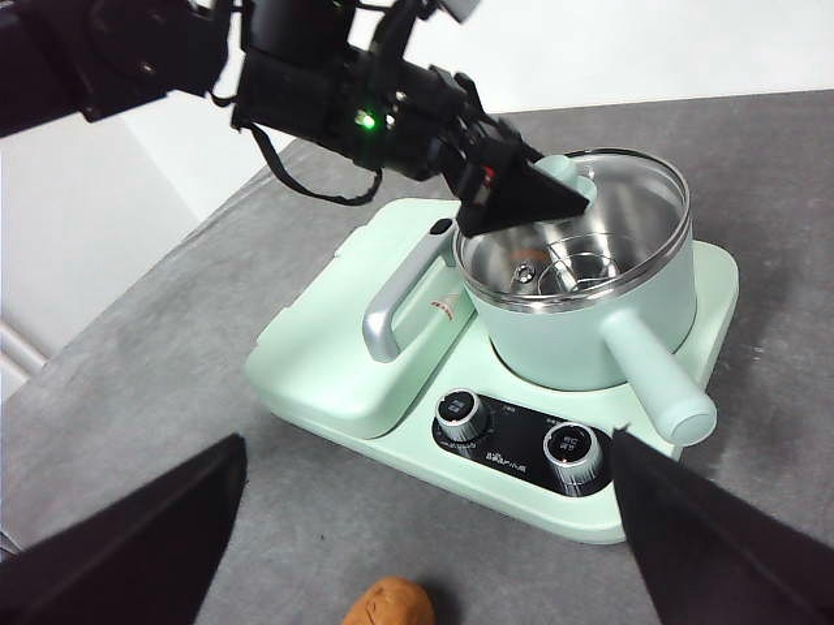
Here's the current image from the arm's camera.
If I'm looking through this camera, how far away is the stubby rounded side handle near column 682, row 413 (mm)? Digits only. 295
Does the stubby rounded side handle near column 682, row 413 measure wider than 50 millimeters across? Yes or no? No
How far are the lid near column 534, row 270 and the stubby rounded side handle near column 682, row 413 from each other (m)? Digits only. 0.156
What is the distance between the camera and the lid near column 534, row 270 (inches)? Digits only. 16.4
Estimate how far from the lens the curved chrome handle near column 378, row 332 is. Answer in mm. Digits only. 434
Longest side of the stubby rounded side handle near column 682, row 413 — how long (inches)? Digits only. 3.4
